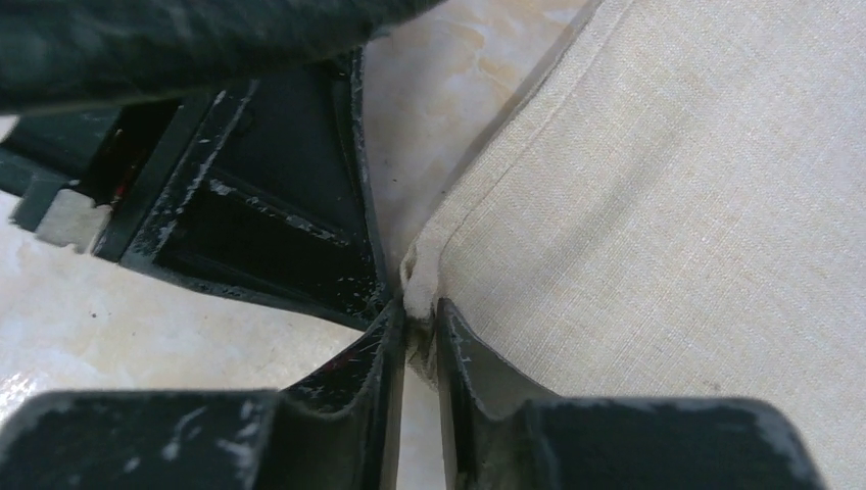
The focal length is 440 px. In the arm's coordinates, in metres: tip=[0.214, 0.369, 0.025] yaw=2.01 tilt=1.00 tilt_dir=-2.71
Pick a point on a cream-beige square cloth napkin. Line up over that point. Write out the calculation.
Cream-beige square cloth napkin: at (638, 245)
Spot straight below the gripper: (421, 308)
Gap right in the picture ≈ 0.079 m
Gap up in the picture ≈ 0.023 m
Picture right, in the arm's axes = (cos(yaw), sin(yaw)) = (cos(2.01), sin(2.01)) = (-0.425, 0.905)
Picture up, in the arm's axes = (-sin(yaw), cos(yaw)) = (-0.905, -0.425)
Move = gap right × picture right + gap up × picture up = 0.079 × (-0.425, 0.905) + 0.023 × (-0.905, -0.425) = (-0.054, 0.062) m
Goal = tip + move = (0.214, 0.369) + (-0.054, 0.062) = (0.160, 0.431) m
Length of the move = √((-0.054)² + 0.062²) = 0.082 m
Lined up to begin with (within 0.02 m)? 0.082 ≥ 0.02, so no
